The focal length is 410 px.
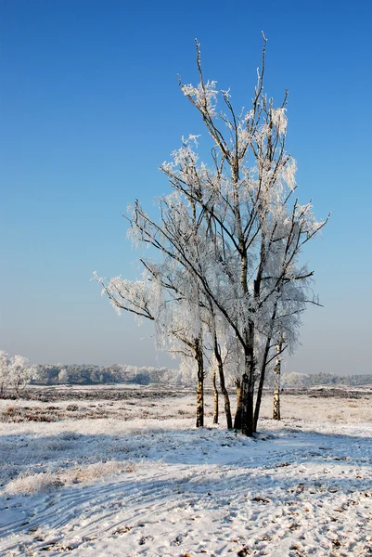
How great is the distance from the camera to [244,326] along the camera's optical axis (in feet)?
55.3

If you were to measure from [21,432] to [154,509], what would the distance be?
1501cm

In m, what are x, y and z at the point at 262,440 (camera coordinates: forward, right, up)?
(16.23, 3.04, -6.40)

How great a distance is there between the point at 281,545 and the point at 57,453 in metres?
9.58

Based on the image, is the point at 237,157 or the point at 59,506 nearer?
the point at 59,506

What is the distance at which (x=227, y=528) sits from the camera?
6.21 m

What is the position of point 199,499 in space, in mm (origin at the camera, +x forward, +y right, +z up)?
(7484, 254, -4032)

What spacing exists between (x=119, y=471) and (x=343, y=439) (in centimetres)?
1248

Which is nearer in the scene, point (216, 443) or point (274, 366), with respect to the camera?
point (216, 443)

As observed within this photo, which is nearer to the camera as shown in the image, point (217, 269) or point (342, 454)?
point (342, 454)

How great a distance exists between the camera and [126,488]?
8094mm

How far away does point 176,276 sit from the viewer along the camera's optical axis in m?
18.0

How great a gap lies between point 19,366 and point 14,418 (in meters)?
36.2

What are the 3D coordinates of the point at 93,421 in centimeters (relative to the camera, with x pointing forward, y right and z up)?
(2488, -562, -868)

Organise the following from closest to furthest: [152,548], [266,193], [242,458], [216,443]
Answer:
[152,548] → [242,458] → [216,443] → [266,193]

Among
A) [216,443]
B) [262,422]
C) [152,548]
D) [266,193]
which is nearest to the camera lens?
[152,548]

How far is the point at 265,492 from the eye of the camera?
26.9 ft

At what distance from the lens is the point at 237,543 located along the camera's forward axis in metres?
5.70

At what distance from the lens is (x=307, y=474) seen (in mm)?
9938

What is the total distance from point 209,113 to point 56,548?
1711 centimetres

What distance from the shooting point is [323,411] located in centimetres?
3906

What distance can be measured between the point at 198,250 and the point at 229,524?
11616 mm

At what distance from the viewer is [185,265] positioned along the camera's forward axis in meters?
17.1
